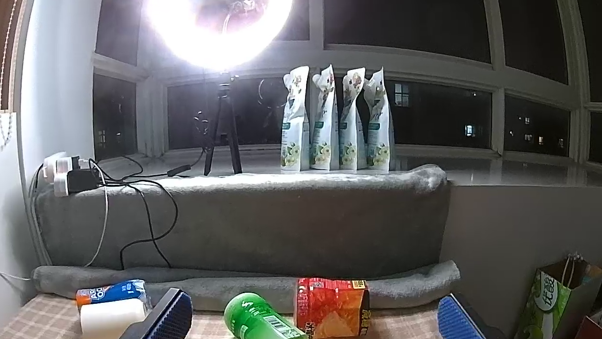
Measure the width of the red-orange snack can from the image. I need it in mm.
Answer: Something like 95mm.
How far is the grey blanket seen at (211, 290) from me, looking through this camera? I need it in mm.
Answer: Maybe 443mm.
